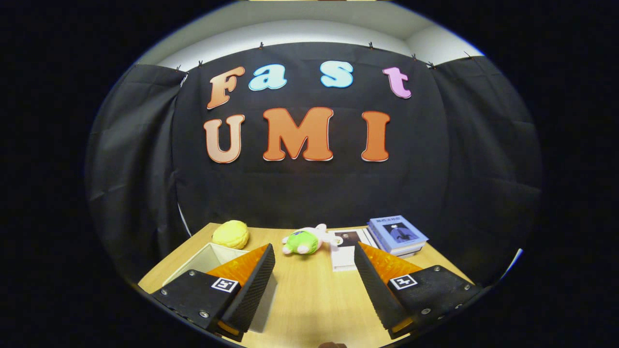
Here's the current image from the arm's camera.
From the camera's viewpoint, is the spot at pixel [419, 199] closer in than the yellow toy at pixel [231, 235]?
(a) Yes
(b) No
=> (b)
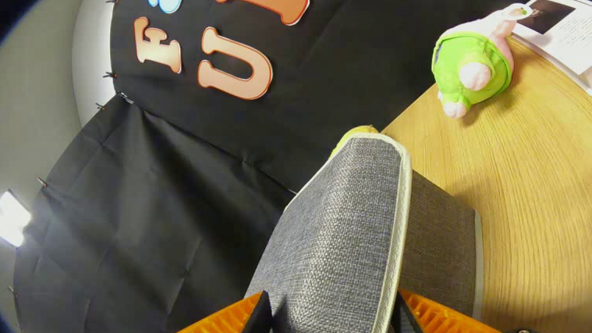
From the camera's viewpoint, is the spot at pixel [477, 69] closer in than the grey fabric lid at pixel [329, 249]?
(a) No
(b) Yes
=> (a)
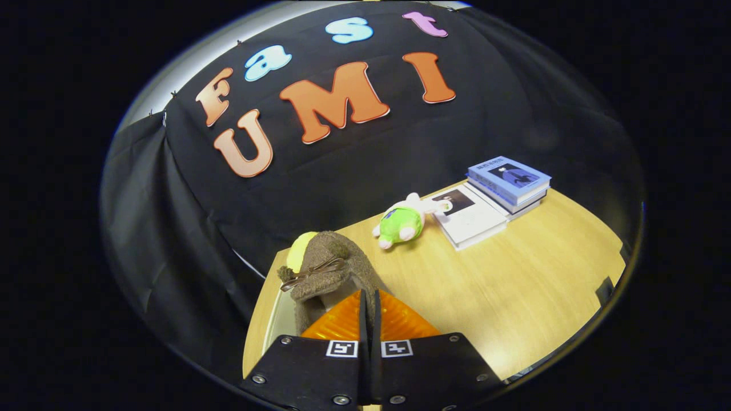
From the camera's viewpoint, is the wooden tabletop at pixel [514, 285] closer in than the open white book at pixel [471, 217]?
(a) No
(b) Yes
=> (b)
